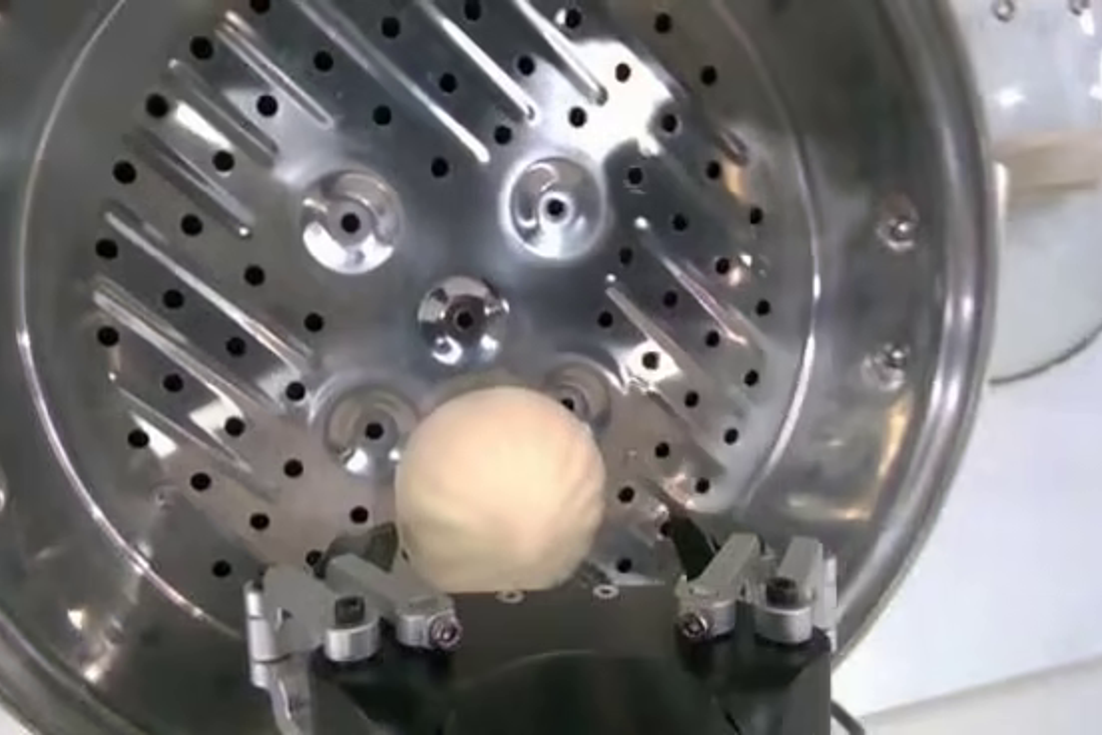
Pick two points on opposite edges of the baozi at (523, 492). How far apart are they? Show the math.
True size ≈ 6.9 cm
Edges: (396, 492), (605, 492)
Size in pixels = 605 − 396 = 209 px
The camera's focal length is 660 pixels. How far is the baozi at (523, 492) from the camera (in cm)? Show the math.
Distance from the camera = focal length × true size / size in pixels = 660 × 6.9 / 209 = 21.8 cm
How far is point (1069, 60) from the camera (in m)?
0.40
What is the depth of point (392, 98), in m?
0.21
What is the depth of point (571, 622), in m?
0.13
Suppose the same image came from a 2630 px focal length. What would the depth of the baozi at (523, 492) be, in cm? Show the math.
Distance from the camera = focal length × true size / size in pixels = 2630 × 6.9 / 209 = 86.8 cm
